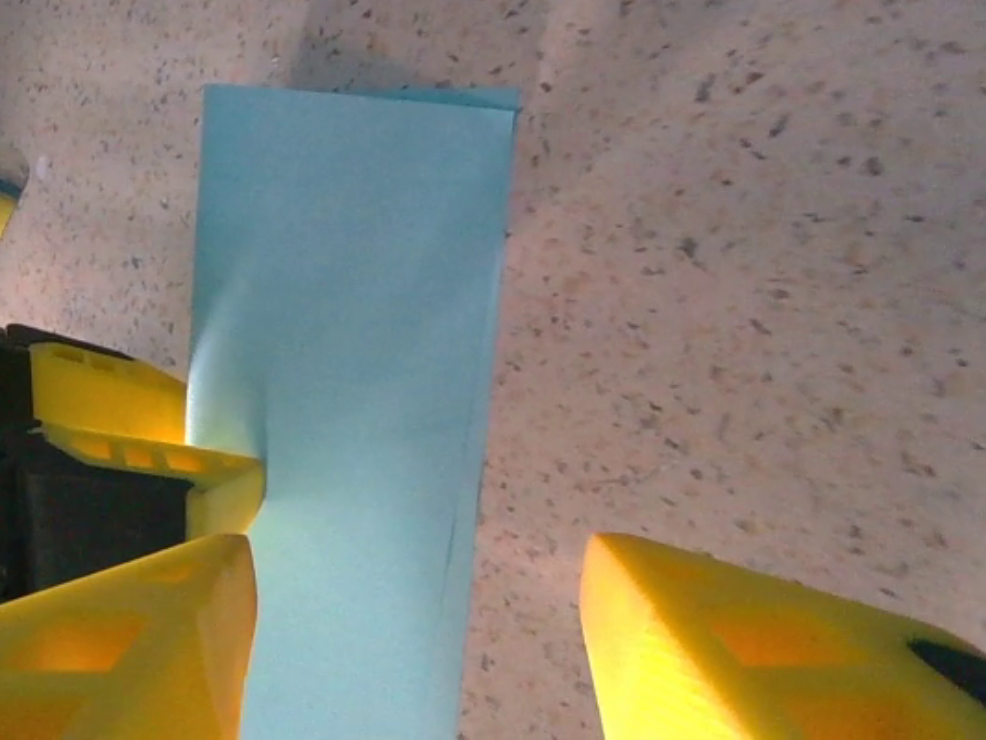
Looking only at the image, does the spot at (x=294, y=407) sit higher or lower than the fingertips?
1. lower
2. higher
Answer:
2
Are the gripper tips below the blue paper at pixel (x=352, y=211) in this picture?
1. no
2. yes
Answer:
2
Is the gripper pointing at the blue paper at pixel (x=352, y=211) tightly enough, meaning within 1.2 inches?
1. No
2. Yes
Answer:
2
